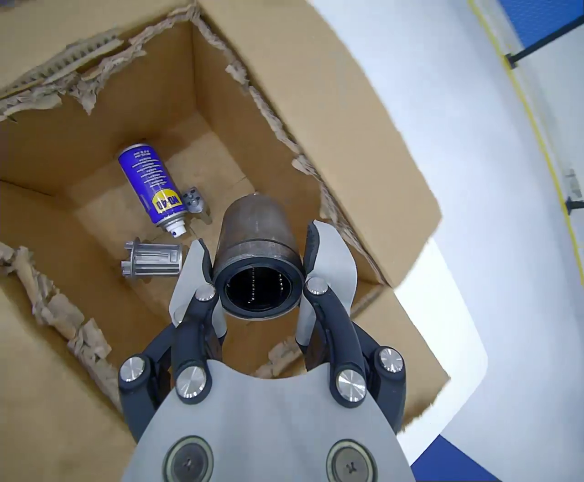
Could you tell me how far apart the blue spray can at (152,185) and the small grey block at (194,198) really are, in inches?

I get 2.0 in.

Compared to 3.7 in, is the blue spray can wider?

Nope

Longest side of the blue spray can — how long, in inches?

I'd put the blue spray can at 4.7 in.

